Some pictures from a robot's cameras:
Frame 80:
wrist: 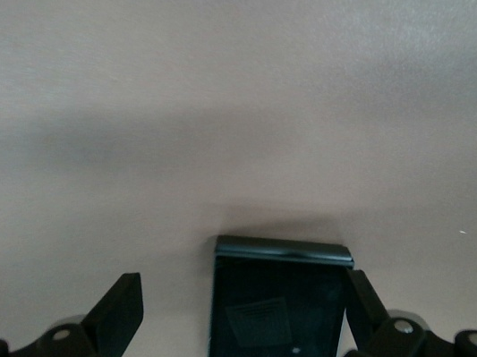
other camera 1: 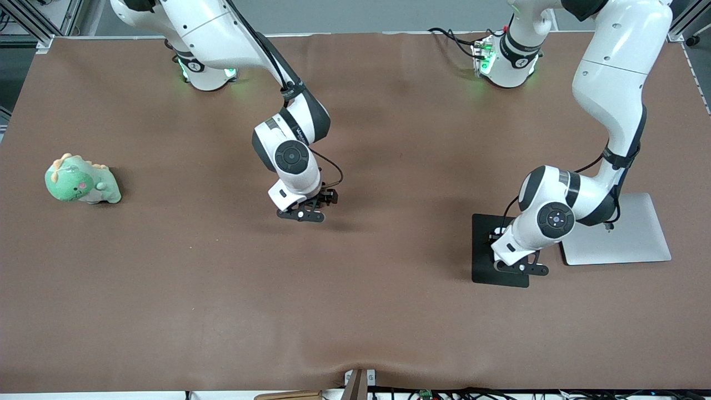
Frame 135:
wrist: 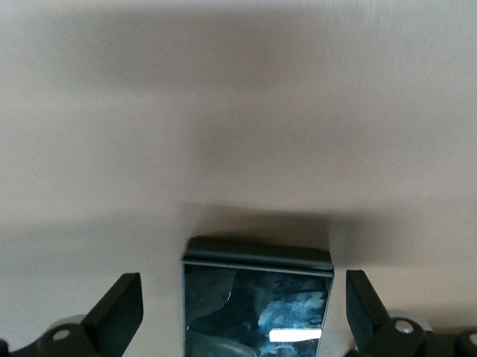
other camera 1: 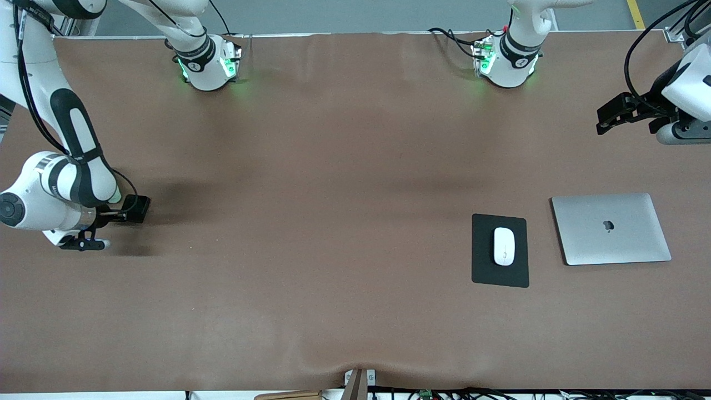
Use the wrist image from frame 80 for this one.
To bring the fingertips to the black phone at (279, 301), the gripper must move 17 millimetres to the right, 12 millimetres down and 1 millimetre back.
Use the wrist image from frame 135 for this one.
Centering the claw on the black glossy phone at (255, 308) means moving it 5 millimetres to the right and 15 millimetres down.
